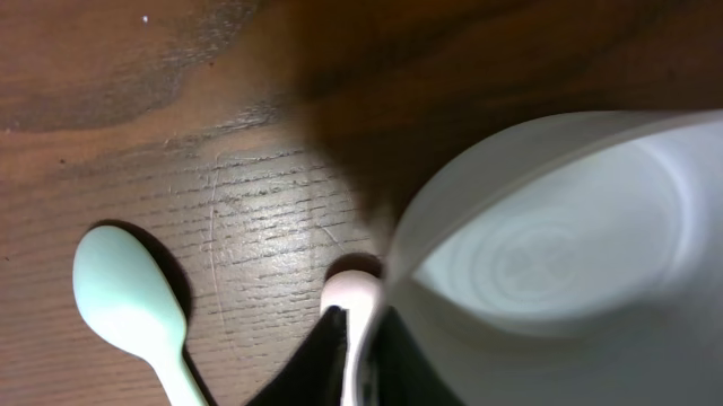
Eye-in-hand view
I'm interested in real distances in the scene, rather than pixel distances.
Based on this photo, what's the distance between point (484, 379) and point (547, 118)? 4 inches
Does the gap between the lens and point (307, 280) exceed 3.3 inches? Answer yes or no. Yes
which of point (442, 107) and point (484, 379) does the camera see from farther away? Point (484, 379)
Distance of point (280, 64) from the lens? 4 inches
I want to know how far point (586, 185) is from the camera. 4 inches
